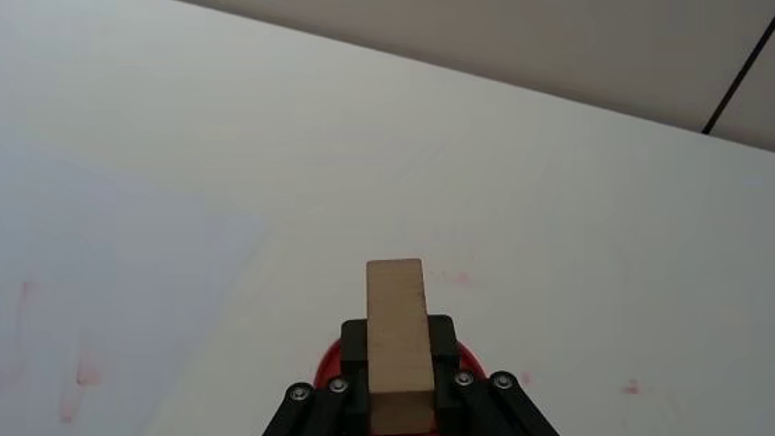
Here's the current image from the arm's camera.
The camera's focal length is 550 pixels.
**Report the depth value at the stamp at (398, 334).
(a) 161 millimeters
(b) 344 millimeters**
a

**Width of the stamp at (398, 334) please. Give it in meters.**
0.018 meters

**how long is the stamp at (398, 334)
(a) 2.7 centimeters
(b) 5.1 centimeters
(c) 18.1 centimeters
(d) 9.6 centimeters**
b

